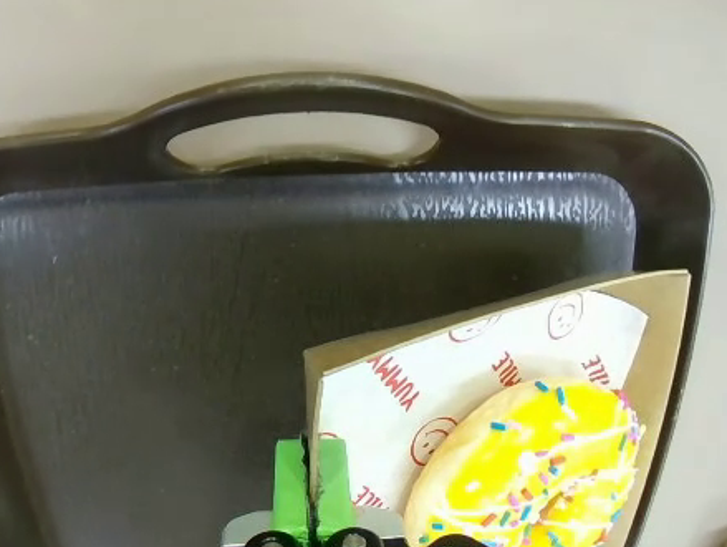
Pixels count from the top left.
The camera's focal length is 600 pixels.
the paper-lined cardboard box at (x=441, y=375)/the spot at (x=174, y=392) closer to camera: paper-lined cardboard box at (x=441, y=375)
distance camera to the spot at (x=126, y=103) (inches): 7.4
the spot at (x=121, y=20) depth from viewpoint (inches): 7.1
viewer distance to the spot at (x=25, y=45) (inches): 7.0
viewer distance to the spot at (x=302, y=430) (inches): 8.9
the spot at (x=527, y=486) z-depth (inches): 6.5
